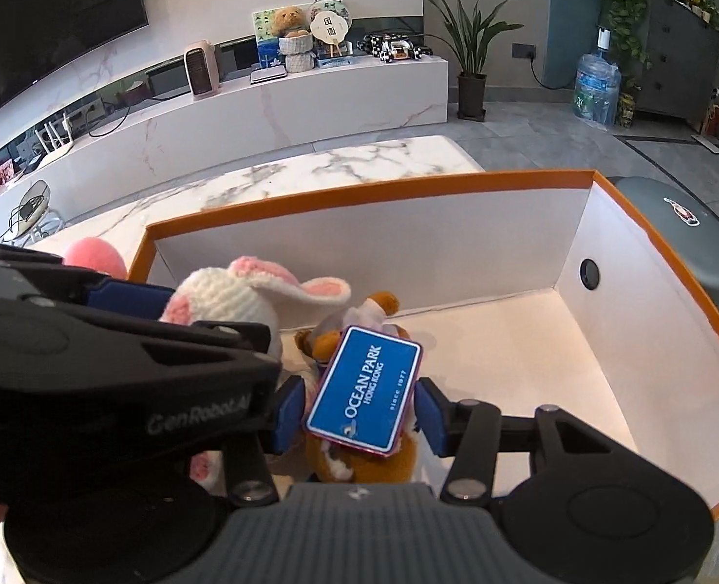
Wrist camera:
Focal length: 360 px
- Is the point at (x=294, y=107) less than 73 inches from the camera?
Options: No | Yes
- Yes
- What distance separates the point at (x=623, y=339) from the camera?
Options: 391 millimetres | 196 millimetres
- 196 millimetres
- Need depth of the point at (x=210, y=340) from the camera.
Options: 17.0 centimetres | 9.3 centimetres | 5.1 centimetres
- 9.3 centimetres
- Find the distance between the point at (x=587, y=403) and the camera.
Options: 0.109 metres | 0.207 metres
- 0.207 metres
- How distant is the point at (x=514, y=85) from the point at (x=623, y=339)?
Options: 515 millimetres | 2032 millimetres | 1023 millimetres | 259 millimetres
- 2032 millimetres
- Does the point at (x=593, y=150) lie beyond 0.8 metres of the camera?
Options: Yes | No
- Yes
